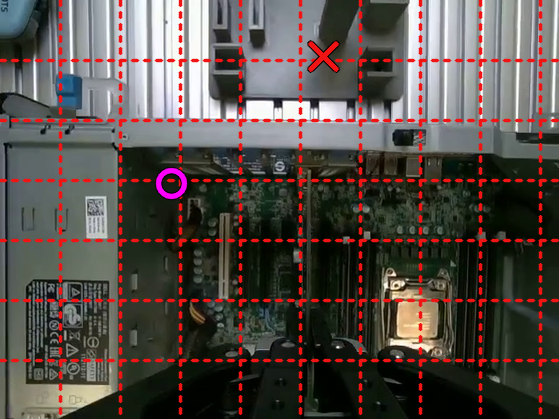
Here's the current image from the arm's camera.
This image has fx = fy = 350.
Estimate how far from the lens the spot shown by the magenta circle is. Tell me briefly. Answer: The spot shown by the magenta circle sits 31 centimetres from the camera.
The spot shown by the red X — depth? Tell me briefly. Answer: The spot shown by the red X is at a depth of 36 centimetres.
